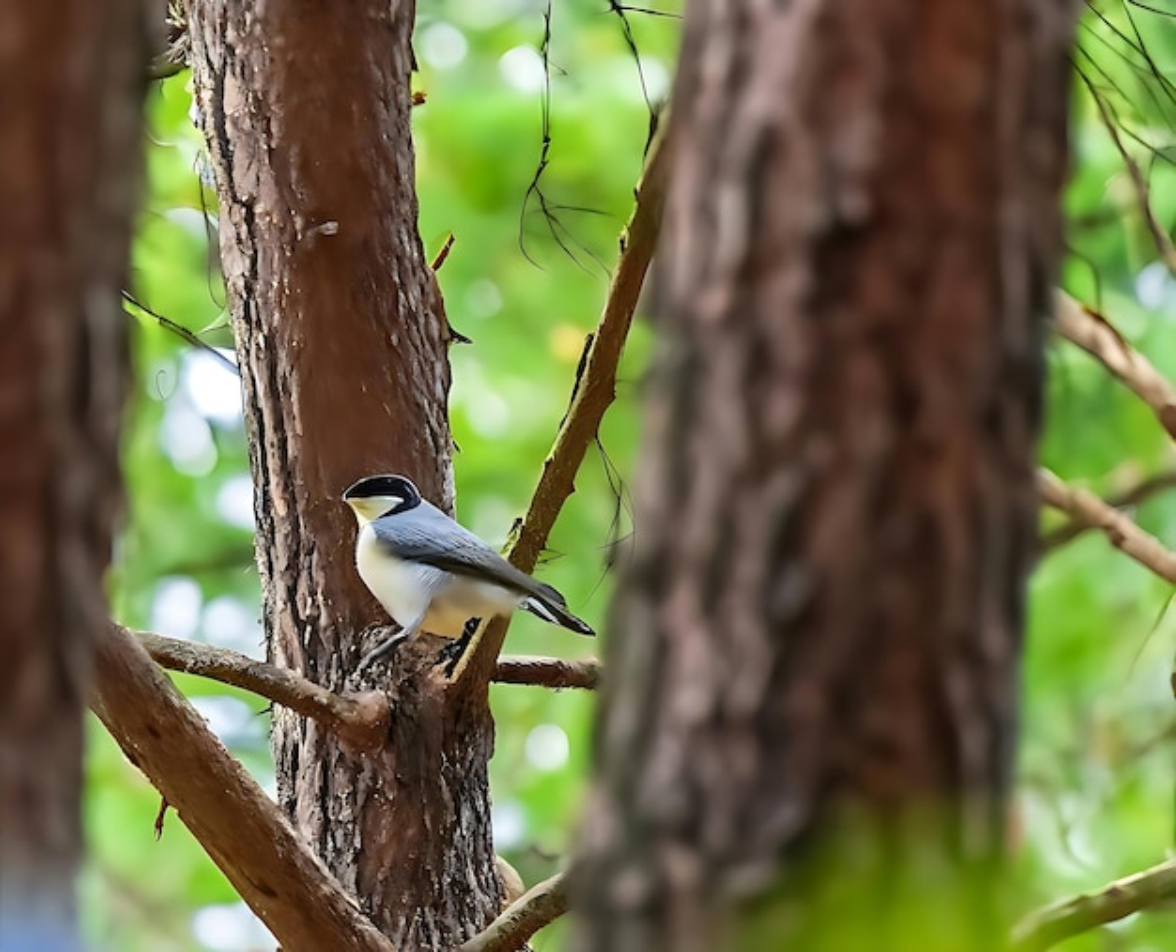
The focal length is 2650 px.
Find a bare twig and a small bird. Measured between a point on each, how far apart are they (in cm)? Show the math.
Bare twig: at (583, 400), depth ≈ 111.4 cm
Small bird: at (436, 568), depth ≈ 122.7 cm
Offset across the image ≈ 10.1 cm
Depth offset = 122.7 - 111.4 = 11.3 cm
Distance = sqrt(offset across the image^2 + depth offset^2) = sqrt(10.1^2 + 11.3^2) = 15.2 cm
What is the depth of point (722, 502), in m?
0.680
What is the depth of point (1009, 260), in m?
0.687
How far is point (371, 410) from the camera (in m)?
1.203
